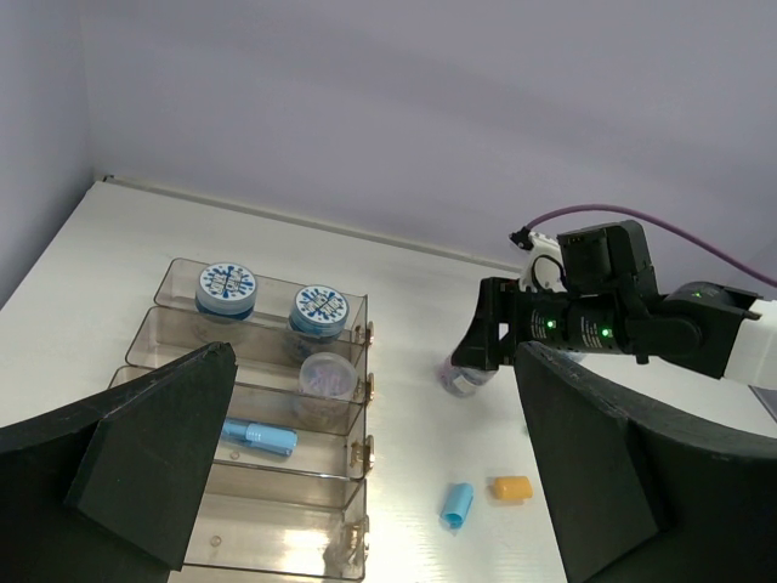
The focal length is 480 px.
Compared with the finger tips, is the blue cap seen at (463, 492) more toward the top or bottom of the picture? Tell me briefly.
The blue cap seen at (463, 492) is closer to the bottom edge than the finger tips.

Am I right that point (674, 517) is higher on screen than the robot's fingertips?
No.

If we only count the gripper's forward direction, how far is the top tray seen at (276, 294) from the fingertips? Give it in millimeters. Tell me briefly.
Still 284 mm.

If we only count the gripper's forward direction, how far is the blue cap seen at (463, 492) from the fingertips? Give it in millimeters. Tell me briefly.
Still 68 mm.

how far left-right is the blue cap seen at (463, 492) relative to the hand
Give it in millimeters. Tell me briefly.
It comes to 79 mm right.

